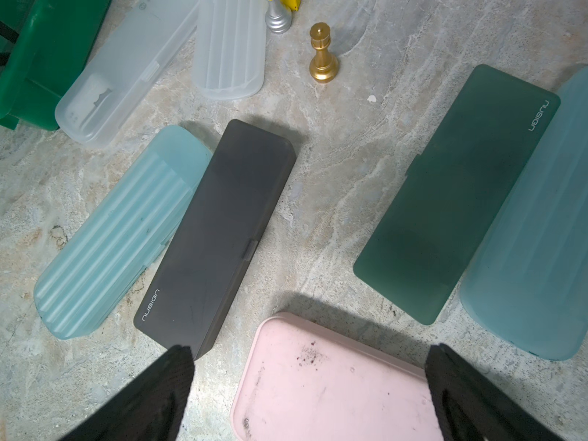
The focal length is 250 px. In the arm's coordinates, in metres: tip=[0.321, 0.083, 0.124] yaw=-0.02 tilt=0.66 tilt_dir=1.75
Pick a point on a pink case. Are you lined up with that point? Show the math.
Pink case: pixel (322, 388)
Where the gripper would land if lowered vertically: (323, 308)
Offset right in the image ≈ 0.001 m
Offset up in the image ≈ -0.047 m
Image right, in the arm's axes = (cos(yaw), sin(yaw)) = (cos(-0.02), sin(-0.02)) = (1.000, -0.020)
Image up, in the arm's axes = (-sin(yaw), cos(yaw)) = (0.020, 1.000)
Move = offset right × image right + offset up × image up = 0.001 × (1.000, -0.020) + (-0.047) × (0.020, 1.000) = (0.000, -0.047) m
Target = tip + move = (0.321, 0.083) + (0.000, -0.047) = (0.321, 0.036) m
Distance to move = √(0.000² + (-0.047)²) = 0.047 m
Lined up (within 0.02 m)? 0.047 ≥ 0.02, so no
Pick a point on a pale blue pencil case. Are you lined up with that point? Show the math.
Pale blue pencil case: pixel (123, 236)
Where the gripper would land if lowered vertically: (323, 308)
Offset right in the image ≈ -0.200 m
Offset up in the image ≈ 0.059 m
Image right, in the arm's axes = (cos(yaw), sin(yaw)) = (cos(-0.02), sin(-0.02)) = (1.000, -0.020)
Image up, in the arm's axes = (-sin(yaw), cos(yaw)) = (0.020, 1.000)
Move = offset right × image right + offset up × image up = -0.200 × (1.000, -0.020) + 0.059 × (0.020, 1.000) = (-0.199, 0.063) m
Target = tip + move = (0.321, 0.083) + (-0.199, 0.063) = (0.122, 0.146) m
Distance to move = √((-0.199)² + 0.063²) = 0.209 m
Lined up (within 0.02 m)? 0.209 ≥ 0.02, so no
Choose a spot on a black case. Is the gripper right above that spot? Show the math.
Black case: pixel (189, 296)
Where the gripper would land if lowered vertically: (323, 308)
Offset right in the image ≈ -0.114 m
Offset up in the image ≈ 0.009 m
Image right, in the arm's axes = (cos(yaw), sin(yaw)) = (cos(-0.02), sin(-0.02)) = (1.000, -0.020)
Image up, in the arm's axes = (-sin(yaw), cos(yaw)) = (0.020, 1.000)
Move = offset right × image right + offset up × image up = -0.114 × (1.000, -0.020) + 0.009 × (0.020, 1.000) = (-0.114, 0.011) m
Target = tip + move = (0.321, 0.083) + (-0.114, 0.011) = (0.207, 0.094) m
Distance to move = √((-0.114)² + 0.011²) = 0.115 m
Lined up (within 0.02 m)? 0.115 ≥ 0.02, so no
